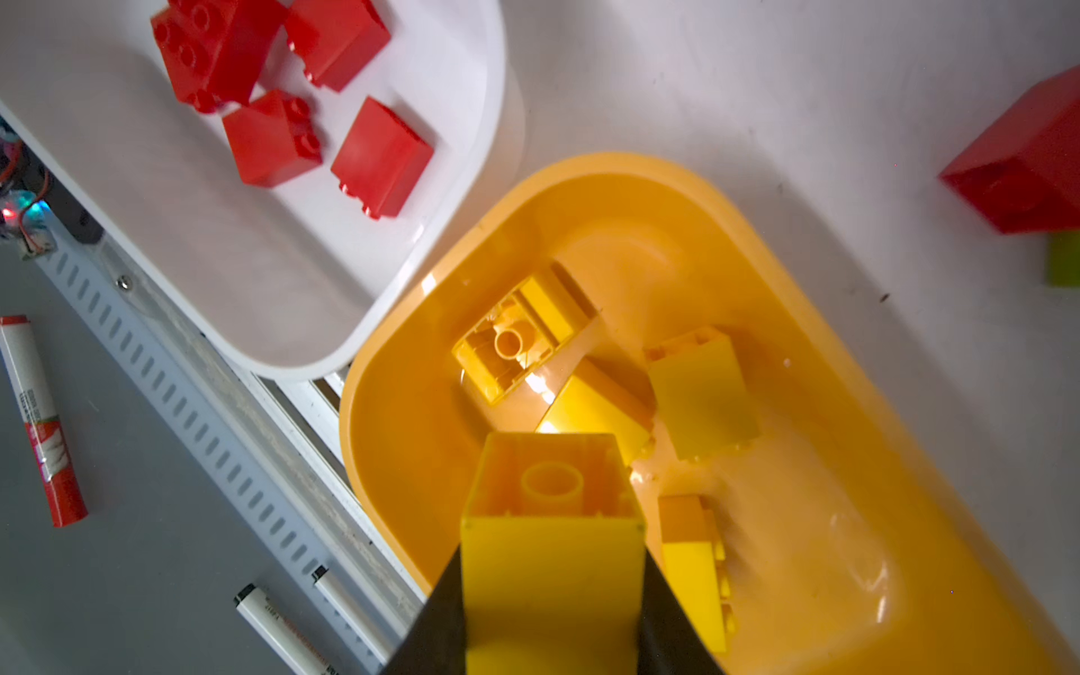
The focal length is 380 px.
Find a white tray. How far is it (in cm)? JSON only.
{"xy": [279, 268], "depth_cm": 19.9}
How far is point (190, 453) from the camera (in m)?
0.256
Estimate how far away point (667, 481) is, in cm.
18.4
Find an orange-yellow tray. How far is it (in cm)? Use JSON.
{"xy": [872, 582], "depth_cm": 16.7}
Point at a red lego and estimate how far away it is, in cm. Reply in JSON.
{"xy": [215, 36], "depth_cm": 16.6}
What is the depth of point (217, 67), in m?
0.170
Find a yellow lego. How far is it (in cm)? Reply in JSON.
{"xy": [553, 521], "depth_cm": 6.2}
